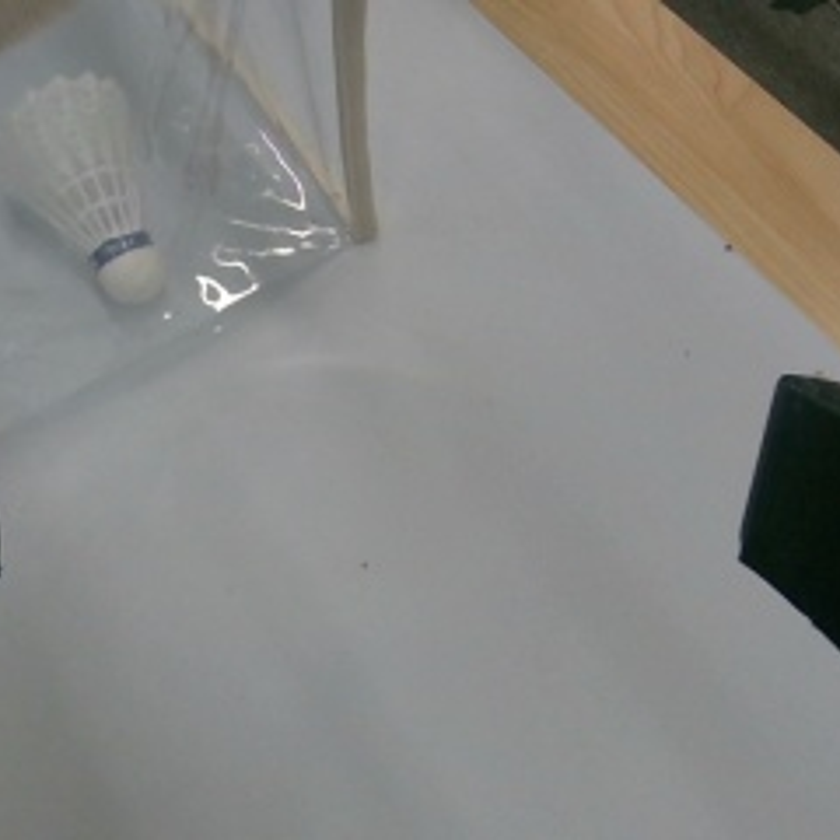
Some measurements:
Is the shuttlecock's width bigger than 0.8 inches? Yes
Tell me how far into the scene the shuttlecock sits, measured from the camera. Approx. 12.9 inches
